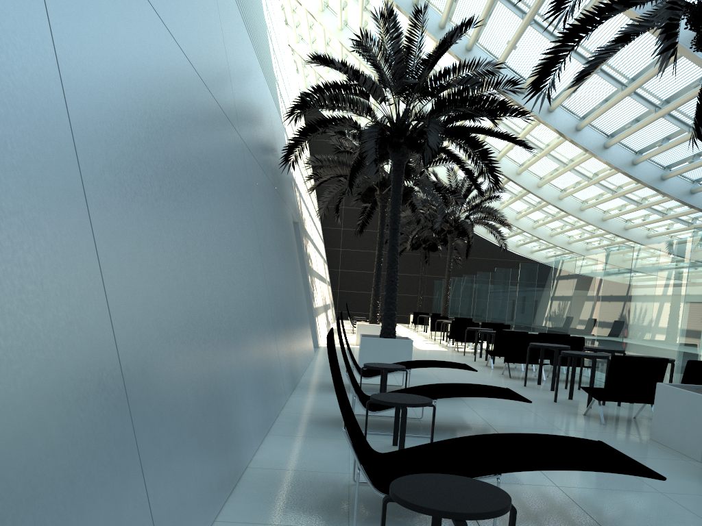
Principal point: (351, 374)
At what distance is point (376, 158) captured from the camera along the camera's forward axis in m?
9.80

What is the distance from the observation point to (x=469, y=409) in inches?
313

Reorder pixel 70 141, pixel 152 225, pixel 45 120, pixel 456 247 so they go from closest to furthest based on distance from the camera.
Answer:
pixel 45 120 → pixel 70 141 → pixel 152 225 → pixel 456 247

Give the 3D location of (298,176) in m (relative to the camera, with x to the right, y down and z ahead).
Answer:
(-1.66, -6.26, 18.89)

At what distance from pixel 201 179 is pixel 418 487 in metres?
3.13

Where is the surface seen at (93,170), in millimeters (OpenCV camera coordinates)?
(-1101, -870, 2556)

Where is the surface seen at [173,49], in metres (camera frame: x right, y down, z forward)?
(-1.31, -2.38, 4.39)

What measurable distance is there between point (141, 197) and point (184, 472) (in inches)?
57.6

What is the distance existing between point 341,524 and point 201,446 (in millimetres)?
959

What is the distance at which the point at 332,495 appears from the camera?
4.15 metres

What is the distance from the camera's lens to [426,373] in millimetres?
11636

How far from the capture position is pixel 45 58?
7.43 feet

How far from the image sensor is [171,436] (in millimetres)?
3013

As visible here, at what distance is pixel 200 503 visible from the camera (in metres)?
3.33

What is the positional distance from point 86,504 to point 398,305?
34776 millimetres

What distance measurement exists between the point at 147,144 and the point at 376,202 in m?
14.9

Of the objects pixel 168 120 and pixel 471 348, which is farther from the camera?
pixel 471 348

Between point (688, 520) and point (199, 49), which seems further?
point (199, 49)

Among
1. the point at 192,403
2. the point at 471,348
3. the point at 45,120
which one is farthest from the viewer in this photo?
the point at 471,348

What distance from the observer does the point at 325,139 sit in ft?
115

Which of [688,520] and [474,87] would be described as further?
[474,87]

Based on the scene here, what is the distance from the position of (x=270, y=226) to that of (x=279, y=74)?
1050cm

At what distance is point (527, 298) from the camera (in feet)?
55.3
